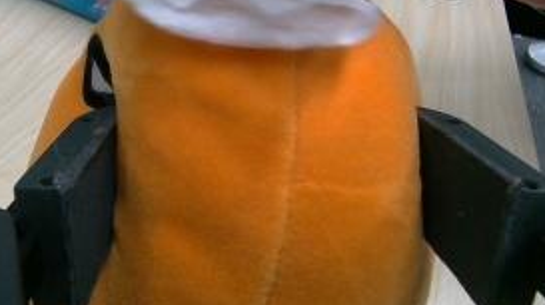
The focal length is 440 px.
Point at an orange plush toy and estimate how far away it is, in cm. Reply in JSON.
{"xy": [270, 250], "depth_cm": 7.0}
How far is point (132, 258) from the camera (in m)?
0.076
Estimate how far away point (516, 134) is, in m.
0.243
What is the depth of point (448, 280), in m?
0.176
